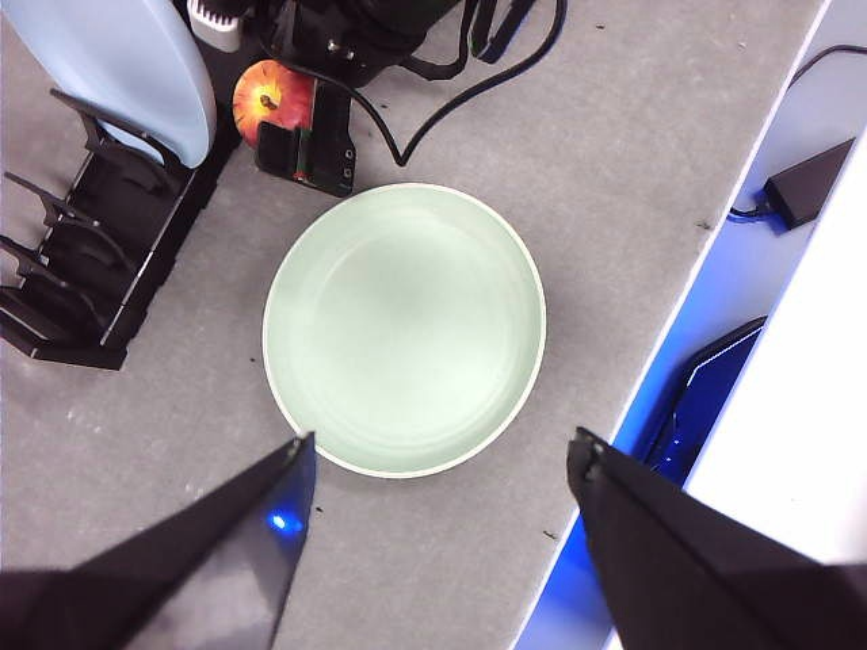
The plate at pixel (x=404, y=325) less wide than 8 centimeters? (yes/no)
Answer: no
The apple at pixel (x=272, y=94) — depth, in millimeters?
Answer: 416 millimeters
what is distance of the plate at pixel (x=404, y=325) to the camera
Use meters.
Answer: 0.433 meters
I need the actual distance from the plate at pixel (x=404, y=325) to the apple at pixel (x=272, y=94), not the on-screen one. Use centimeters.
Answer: 18.0 centimeters
